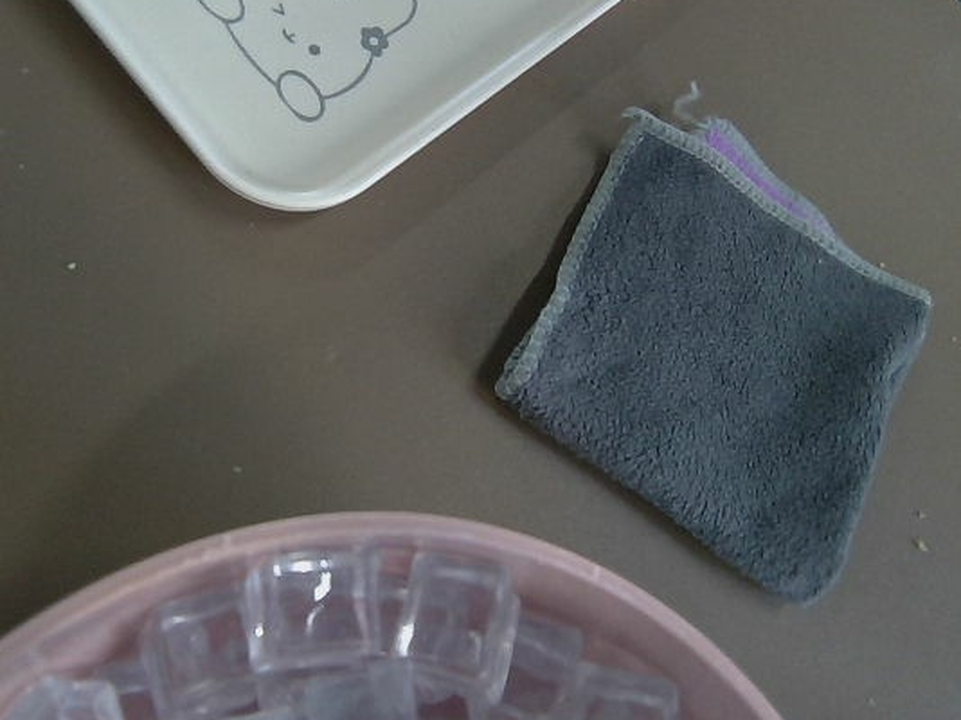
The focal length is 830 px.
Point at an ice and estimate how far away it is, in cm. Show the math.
Position in the image: (308, 616)
Edges: (247, 614), (365, 605)
Size in pixels = √((365 − 247)² + (614 − 605)²) = 118 px
Real size ≈ 2.4 cm
Depth = focal length × real size / size in pixels = 830 × 2.4 / 118 = 16.9 cm
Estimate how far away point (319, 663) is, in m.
0.172
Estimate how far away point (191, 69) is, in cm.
26.0
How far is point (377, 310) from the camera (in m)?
0.258
